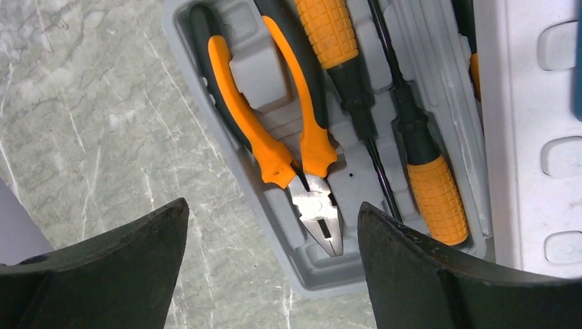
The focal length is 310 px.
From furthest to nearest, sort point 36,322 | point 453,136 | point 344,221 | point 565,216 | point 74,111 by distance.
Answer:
point 74,111, point 344,221, point 453,136, point 565,216, point 36,322

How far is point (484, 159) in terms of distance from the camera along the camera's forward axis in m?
0.156

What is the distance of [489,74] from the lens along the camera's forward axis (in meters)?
0.128

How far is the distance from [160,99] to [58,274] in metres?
0.160

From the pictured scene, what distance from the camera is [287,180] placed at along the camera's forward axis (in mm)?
180

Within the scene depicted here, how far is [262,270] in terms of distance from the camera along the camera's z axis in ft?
0.780

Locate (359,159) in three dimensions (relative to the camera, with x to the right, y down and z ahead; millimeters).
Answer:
(38, -3, 175)

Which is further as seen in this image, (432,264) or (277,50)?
(277,50)

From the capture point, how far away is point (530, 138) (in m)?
0.122

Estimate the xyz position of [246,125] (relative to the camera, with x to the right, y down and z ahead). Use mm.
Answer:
(-25, -22, 173)

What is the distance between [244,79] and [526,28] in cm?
12.3

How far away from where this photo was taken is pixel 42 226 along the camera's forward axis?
264 mm

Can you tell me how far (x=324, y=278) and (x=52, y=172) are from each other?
226 millimetres

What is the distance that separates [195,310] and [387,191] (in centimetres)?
20.0

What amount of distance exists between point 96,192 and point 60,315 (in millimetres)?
206

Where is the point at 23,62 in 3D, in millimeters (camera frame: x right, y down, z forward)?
(-186, -71, 211)

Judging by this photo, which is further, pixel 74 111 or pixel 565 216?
pixel 74 111

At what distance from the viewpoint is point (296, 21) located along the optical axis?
0.511ft

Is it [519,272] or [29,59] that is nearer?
[519,272]

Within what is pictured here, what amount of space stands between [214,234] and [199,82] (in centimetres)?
11.8

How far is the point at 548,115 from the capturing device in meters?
0.117

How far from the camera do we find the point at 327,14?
146mm

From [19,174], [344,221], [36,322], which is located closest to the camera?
[36,322]
